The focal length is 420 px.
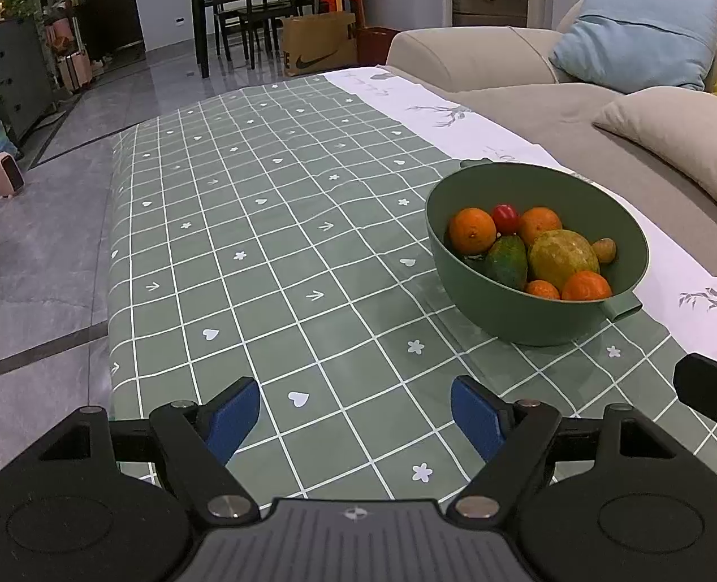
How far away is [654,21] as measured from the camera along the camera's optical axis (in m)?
0.702

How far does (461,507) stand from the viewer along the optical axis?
2.41 inches

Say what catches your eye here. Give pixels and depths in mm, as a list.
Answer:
- small red fruit (505, 217): 369 mm
- green checked tablecloth (251, 223): 474 mm
- small brown fruit (604, 250): 333 mm
- large yellow-green fruit (563, 257): 321 mm
- green cucumber (508, 263): 299 mm
- green bowl (494, 311): 290 mm

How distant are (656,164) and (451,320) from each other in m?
0.503

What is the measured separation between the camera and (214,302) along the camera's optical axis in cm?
38.5

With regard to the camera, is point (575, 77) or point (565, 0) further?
point (565, 0)

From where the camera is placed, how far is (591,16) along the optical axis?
84.6 cm

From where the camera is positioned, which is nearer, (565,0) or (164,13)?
(565,0)

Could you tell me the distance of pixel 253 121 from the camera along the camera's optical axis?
71.5 centimetres

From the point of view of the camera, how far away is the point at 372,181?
52.5cm

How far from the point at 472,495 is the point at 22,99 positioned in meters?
3.454

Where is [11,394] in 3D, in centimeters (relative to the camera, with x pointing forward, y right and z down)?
(76.9, -87.1, 26.4)

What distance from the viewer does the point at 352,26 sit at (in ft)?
7.359

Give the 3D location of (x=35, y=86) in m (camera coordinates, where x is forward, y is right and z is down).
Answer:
(2.314, -2.556, -1.616)

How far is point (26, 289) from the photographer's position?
3.469ft

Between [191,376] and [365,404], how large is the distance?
144mm

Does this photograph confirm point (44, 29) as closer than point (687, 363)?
No

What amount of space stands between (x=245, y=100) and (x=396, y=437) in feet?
2.572
